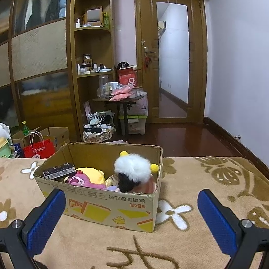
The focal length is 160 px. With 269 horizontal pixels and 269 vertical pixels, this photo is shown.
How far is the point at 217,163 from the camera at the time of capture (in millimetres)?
440

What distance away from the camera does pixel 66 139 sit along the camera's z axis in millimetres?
1253

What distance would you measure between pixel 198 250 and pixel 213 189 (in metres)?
0.172

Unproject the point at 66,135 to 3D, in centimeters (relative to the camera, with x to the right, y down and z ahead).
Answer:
(-57.8, 0.6, 125.0)

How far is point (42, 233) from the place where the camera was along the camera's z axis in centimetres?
6.2

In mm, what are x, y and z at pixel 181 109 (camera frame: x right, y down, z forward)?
(638, -348, 2073)

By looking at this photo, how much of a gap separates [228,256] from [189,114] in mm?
2025

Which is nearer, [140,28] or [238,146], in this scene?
[238,146]

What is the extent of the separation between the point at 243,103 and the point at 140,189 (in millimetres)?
1490

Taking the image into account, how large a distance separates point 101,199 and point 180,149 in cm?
134.7

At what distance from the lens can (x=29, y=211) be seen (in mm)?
287

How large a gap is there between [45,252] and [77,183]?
0.162 metres

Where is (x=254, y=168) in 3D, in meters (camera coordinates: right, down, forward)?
(0.419, 0.110, 0.423)

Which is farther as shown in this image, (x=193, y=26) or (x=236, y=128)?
(x=193, y=26)

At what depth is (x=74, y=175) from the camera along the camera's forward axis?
294 millimetres

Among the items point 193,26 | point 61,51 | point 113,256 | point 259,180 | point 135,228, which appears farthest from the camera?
point 193,26

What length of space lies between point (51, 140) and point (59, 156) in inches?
34.46

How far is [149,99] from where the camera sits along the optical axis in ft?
6.396

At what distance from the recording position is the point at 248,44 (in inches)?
38.78

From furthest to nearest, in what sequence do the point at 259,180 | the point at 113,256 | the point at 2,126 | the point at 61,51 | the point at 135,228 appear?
the point at 61,51, the point at 2,126, the point at 259,180, the point at 135,228, the point at 113,256

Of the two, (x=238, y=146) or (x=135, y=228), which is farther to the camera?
(x=238, y=146)

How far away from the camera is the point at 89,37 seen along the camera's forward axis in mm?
1301

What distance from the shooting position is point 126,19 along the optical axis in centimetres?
152.5
